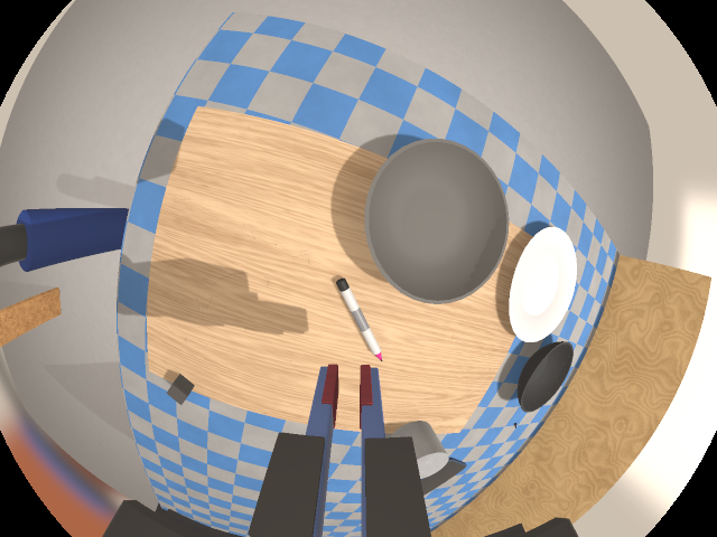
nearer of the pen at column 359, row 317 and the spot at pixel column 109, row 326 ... The pen at column 359, row 317
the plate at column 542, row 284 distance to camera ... 242 mm
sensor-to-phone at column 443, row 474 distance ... 286 mm
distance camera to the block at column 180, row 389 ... 177 mm
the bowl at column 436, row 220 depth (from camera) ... 203 mm
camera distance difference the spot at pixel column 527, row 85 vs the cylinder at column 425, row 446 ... 896 mm
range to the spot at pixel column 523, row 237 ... 229 mm
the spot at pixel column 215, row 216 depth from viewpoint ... 175 mm
